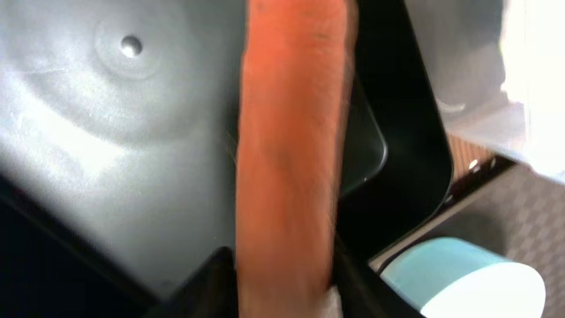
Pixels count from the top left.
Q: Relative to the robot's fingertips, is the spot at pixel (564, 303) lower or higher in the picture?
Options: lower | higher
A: lower
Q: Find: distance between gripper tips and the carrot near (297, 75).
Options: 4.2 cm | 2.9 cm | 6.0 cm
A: 6.0 cm
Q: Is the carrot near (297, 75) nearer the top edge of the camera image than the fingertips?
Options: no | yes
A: yes
